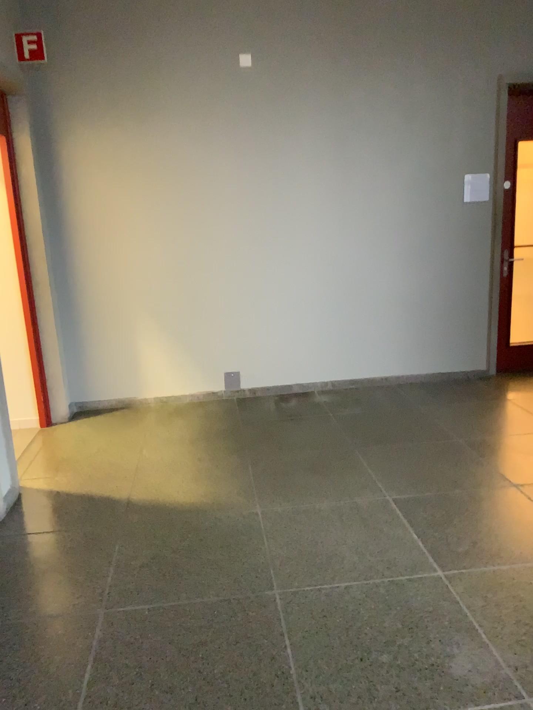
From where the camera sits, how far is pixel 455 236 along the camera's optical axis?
4.91 meters

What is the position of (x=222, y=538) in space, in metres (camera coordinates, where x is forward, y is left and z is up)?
(2.77, 0.20, -0.90)

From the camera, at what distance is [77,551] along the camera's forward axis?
2.69 m

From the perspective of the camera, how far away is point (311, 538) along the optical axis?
2727 millimetres

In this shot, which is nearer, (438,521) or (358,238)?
(438,521)

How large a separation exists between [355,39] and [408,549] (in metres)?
3.79

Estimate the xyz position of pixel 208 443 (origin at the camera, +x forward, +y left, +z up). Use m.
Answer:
(3.97, 0.39, -0.65)

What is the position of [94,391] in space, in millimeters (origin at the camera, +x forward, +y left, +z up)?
(4840, 1409, -362)

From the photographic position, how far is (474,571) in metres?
2.40

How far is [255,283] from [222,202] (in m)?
0.69

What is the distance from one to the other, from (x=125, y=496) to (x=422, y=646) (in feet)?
5.89

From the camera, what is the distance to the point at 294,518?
2.91 metres

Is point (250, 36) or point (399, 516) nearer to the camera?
point (399, 516)

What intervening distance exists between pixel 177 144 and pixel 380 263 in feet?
6.17

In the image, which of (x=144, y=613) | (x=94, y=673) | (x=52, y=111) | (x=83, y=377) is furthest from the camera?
(x=83, y=377)

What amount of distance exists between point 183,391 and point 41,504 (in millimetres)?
1910

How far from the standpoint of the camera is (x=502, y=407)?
14.0 ft

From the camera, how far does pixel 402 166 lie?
4.75 meters

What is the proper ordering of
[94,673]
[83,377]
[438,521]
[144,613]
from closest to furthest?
[94,673], [144,613], [438,521], [83,377]

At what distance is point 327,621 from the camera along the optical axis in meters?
2.16

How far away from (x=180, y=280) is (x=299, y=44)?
2.02 m

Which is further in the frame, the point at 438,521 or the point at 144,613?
the point at 438,521

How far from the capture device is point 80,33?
4270 mm
